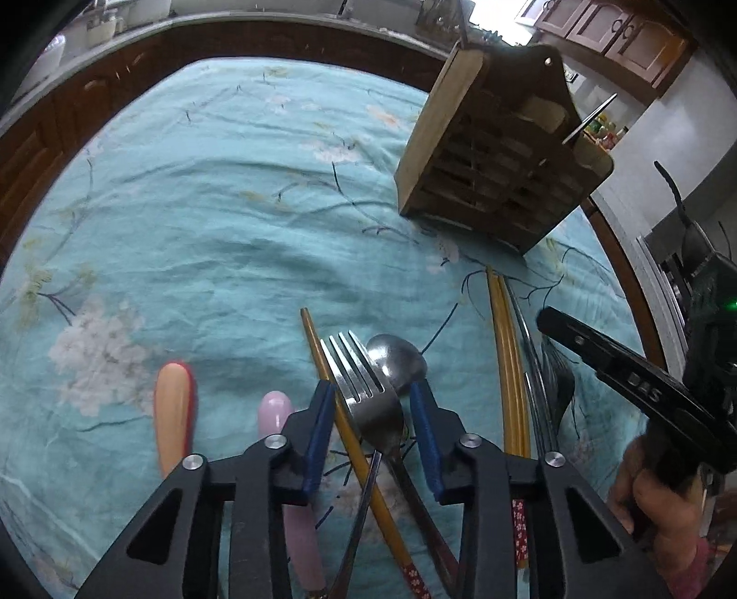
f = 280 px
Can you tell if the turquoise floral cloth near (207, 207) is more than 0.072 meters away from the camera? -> Yes
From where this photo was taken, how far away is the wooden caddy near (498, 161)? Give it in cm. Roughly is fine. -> 18 centimeters
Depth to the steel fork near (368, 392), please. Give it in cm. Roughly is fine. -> 14 centimeters
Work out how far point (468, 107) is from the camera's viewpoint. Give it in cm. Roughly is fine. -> 14 centimeters
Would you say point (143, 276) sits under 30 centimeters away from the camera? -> Yes
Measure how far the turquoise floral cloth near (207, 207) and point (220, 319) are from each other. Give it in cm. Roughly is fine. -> 9 centimeters
